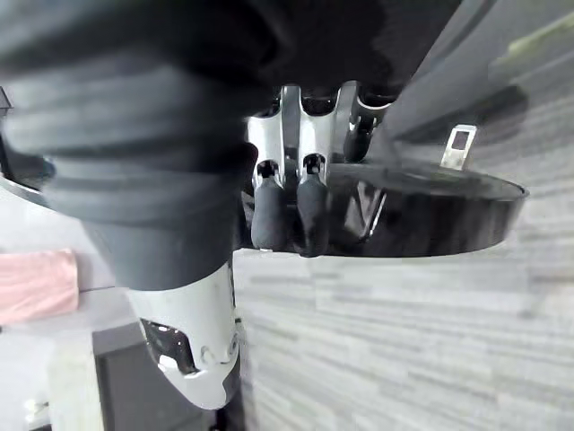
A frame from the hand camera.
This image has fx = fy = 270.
Prompt: how far away is the surface at (549, 386) from the camera in this shot
A rough figure will do.
Response: 0.44 m

Prompt: Please tell me whether the pink cloth @ (35, 283) or the surface at (75, 355) is farther from the camera.
Response: The pink cloth @ (35, 283)

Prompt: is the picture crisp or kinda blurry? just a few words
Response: a bit soft and blurry

Prompt: If you measured from the camera, would the surface at (456, 64) or the surface at (206, 312) be closer?
Response: The surface at (206, 312)

Prompt: camera to the surface at (263, 241) distance pls
A rough figure will do.
Response: 0.09 m

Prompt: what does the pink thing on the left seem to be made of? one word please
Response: fabric

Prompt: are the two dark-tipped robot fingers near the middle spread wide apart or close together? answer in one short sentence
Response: they're close together, side by side.

